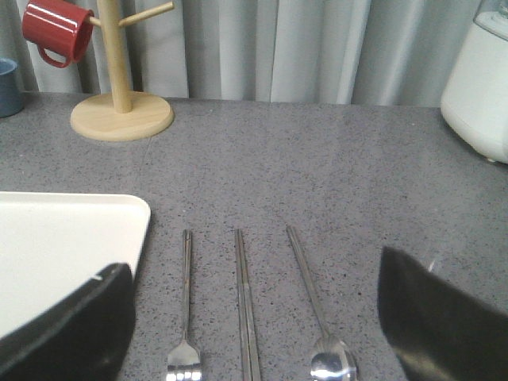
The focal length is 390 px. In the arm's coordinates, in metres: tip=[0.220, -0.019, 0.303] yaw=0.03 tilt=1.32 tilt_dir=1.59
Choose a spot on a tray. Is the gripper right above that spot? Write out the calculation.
Tray: pixel (59, 237)
Spot straight below the gripper: below the image
Offset right in the image ≈ -0.193 m
Offset up in the image ≈ 0.213 m
Image right, in the arm's axes = (cos(yaw), sin(yaw)) = (cos(0.03), sin(0.03)) = (1.000, 0.030)
Image up, in the arm's axes = (-sin(yaw), cos(yaw)) = (-0.030, 1.000)
Move = offset right * image right + offset up * image up = -0.193 * (1.000, 0.030) + 0.213 * (-0.030, 1.000) = (-0.199, 0.207) m
Goal = tip + move = (0.220, -0.019) + (-0.199, 0.207) = (0.021, 0.188) m
Distance to move = sqrt((-0.199)^2 + 0.207^2) = 0.287 m
Lined up (within 0.02 m)? 0.287 >= 0.02, so no
